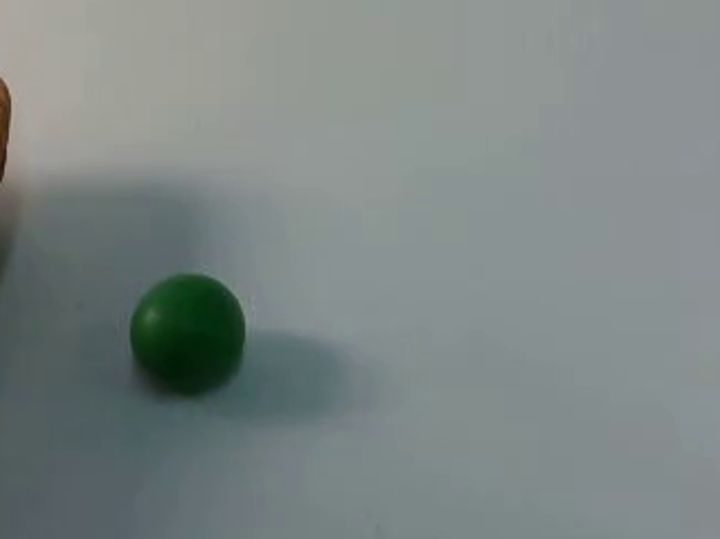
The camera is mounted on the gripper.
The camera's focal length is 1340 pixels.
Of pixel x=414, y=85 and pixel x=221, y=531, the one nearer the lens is pixel x=221, y=531.
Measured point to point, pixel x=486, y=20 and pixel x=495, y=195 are 4.9 inches apart.
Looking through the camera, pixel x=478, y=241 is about 22.3 inches away.
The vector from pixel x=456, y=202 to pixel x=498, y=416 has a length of 4.7 inches.
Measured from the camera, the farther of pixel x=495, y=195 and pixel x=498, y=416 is pixel x=495, y=195.
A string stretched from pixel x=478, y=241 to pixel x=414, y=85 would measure 4.3 inches.
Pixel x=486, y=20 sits 26.5 inches from the camera.
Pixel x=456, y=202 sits 23.0 inches from the camera.
